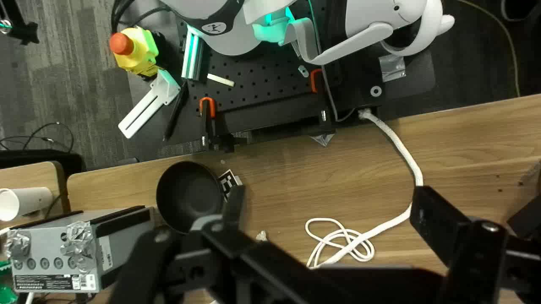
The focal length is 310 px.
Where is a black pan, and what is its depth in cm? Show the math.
Position in the image: (188, 192)
Endpoints: (159, 211), (215, 177)
Span in the image = sqrt((215 - 159)^2 + (211 - 177)^2) = 66 px
Actual span: about 15.4 cm
Distance from the camera = focal length * actual span / span in the image = 310 * 15.4 / 66 = 72.3 cm
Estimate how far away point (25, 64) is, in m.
1.889
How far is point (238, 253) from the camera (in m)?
0.093
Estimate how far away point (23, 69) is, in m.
1.895
